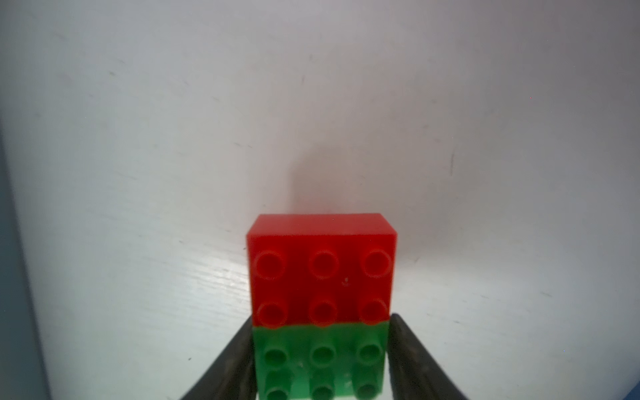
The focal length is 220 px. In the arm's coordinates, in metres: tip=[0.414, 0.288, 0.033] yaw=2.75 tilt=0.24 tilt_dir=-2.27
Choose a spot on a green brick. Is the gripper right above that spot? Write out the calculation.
Green brick: at (320, 360)
Where the gripper would land: (323, 326)
Error right in the image ~ -0.003 m
Error up in the image ~ 0.006 m, after correcting for the viewing angle (in raw pixels, the point is below the landing spot)
Image right, in the arm's axes = (cos(yaw), sin(yaw)) = (cos(2.75), sin(2.75)) = (-0.924, 0.382)
Image up, in the arm's axes = (-sin(yaw), cos(yaw)) = (-0.382, -0.924)
Move = error right * image right + error up * image up = -0.003 * (-0.924, 0.382) + 0.006 * (-0.382, -0.924) = (0.000, -0.007) m
Target = tip + move = (0.414, 0.288) + (0.000, -0.007) = (0.414, 0.281) m
Distance to move = sqrt(0.000**2 + (-0.007)**2) = 0.007 m
Lined up (within 0.02 m)? 0.007 < 0.02, so yes
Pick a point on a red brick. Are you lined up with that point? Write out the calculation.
Red brick: at (322, 277)
Where the gripper would land: (323, 326)
Error right in the image ~ -0.002 m
Error up in the image ~ 0.035 m
Image right, in the arm's axes = (cos(yaw), sin(yaw)) = (cos(2.75), sin(2.75)) = (-0.924, 0.382)
Image up, in the arm's axes = (-sin(yaw), cos(yaw)) = (-0.382, -0.924)
Move = error right * image right + error up * image up = -0.002 * (-0.924, 0.382) + 0.035 * (-0.382, -0.924) = (-0.012, -0.033) m
Target = tip + move = (0.414, 0.288) + (-0.012, -0.033) = (0.402, 0.255) m
Distance to move = sqrt((-0.012)**2 + (-0.033)**2) = 0.035 m
Lined up (within 0.02 m)? 0.035 >= 0.02, so no
